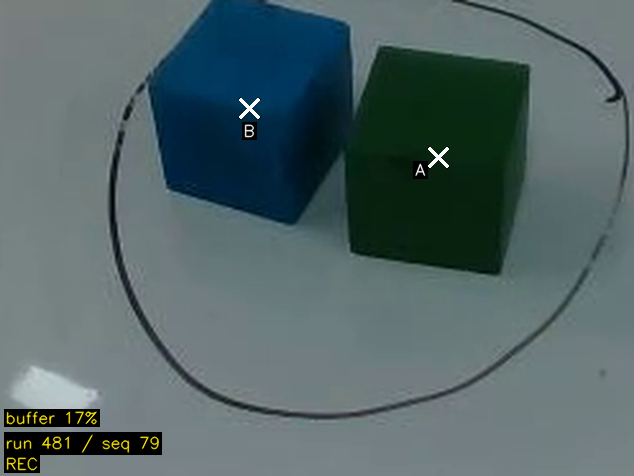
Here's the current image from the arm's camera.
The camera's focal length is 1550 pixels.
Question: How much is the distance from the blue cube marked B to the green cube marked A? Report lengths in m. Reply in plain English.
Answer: Close to 0.063 m.

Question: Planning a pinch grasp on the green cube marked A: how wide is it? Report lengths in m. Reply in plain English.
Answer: The green cube marked A: about 0.054 m.

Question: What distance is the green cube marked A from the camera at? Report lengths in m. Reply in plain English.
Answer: Roughly 0.468 m.

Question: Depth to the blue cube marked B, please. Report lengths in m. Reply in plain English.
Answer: I'd say 0.487 m.

